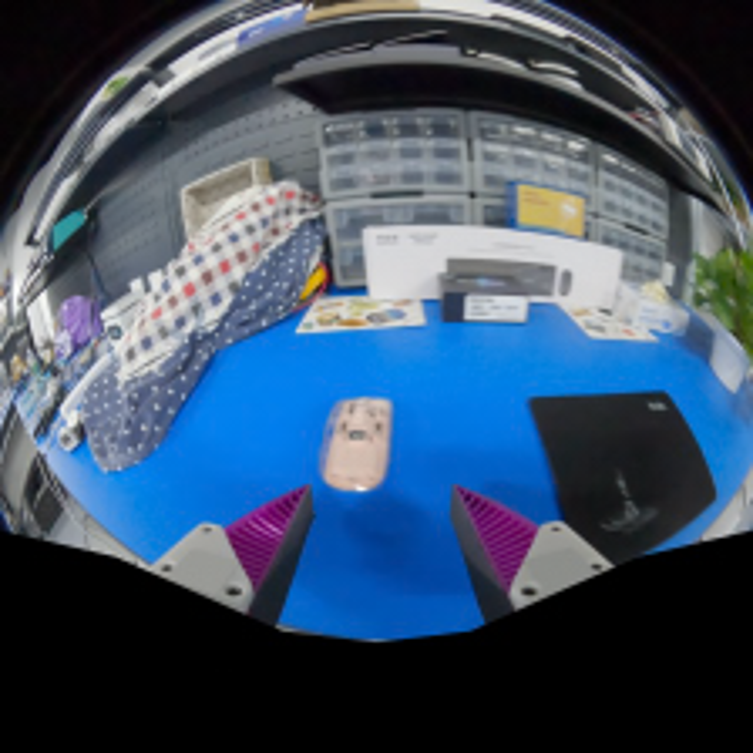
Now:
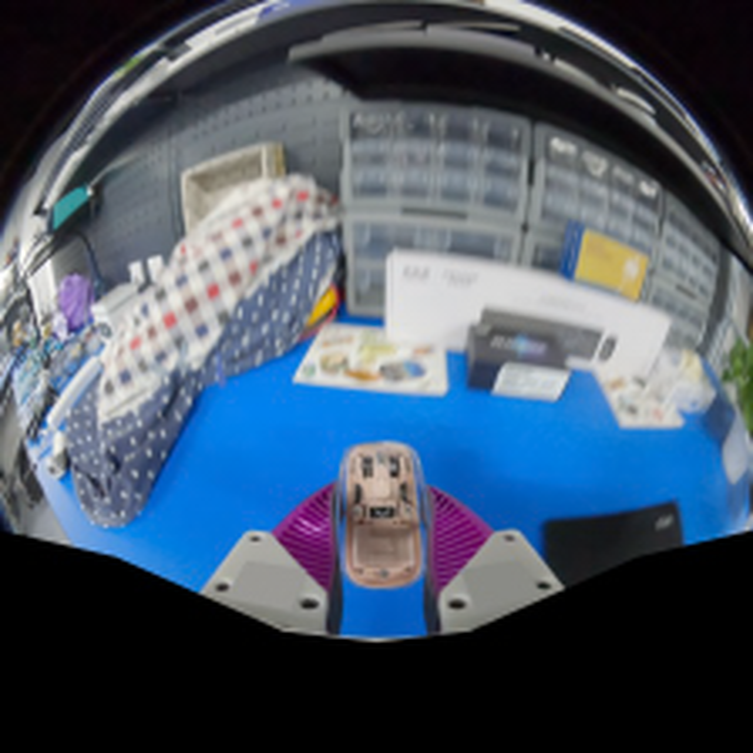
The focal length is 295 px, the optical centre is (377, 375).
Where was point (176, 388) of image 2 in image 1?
[194, 347]
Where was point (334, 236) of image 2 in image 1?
[318, 223]
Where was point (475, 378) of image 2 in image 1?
[448, 311]
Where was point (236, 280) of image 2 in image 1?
[243, 258]
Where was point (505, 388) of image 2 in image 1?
[475, 315]
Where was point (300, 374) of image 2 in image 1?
[301, 329]
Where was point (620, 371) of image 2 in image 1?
[583, 304]
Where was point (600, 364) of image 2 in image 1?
[561, 298]
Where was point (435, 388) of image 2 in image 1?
[415, 322]
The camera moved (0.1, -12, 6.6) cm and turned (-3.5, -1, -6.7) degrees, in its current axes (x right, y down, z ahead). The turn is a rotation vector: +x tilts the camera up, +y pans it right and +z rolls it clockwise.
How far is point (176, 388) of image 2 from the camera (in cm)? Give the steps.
Match in image 1: (194, 347)
Lens distortion: too large to triangulate
Depth by eye ≈ 34.0 cm
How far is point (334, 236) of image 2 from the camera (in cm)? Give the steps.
Match in image 1: (318, 223)
Lens distortion: too large to triangulate
Depth by eye ≈ 45.4 cm
